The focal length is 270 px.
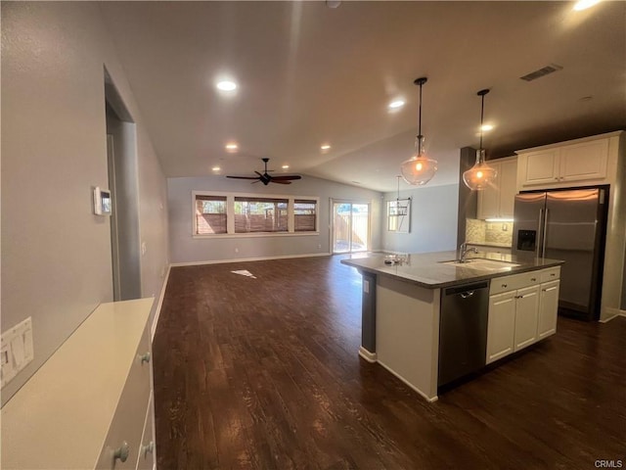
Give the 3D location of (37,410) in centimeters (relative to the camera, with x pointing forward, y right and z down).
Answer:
(61, -63, 40)

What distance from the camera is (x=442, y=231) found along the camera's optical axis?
8.23 metres

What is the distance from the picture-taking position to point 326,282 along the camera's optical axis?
18.5ft

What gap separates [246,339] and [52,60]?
2813 millimetres

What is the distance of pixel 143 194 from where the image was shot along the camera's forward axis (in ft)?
8.63

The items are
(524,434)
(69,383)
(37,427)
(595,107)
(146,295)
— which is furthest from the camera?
(595,107)

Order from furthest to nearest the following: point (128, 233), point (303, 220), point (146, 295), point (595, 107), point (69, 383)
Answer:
point (303, 220)
point (595, 107)
point (146, 295)
point (128, 233)
point (69, 383)

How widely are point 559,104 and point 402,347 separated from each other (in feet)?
11.1

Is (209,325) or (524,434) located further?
(209,325)

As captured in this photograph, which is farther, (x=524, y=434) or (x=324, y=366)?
(x=324, y=366)

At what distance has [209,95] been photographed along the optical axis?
2459mm

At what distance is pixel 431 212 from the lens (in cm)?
856

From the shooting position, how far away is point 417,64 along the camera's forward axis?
7.19ft

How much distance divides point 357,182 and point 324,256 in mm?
2828

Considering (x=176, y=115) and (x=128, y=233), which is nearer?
(x=128, y=233)

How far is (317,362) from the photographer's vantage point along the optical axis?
2.56m

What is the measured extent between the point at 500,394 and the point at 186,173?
6976 millimetres

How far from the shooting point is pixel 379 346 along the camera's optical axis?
2.52m

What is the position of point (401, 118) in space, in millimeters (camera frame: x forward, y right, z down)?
(3574, 1192, -1561)

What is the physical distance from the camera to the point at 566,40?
199cm

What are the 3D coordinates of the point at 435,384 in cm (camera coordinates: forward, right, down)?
(204, 94, 115)

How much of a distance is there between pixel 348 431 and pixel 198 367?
4.92ft

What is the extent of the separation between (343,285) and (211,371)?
132 inches
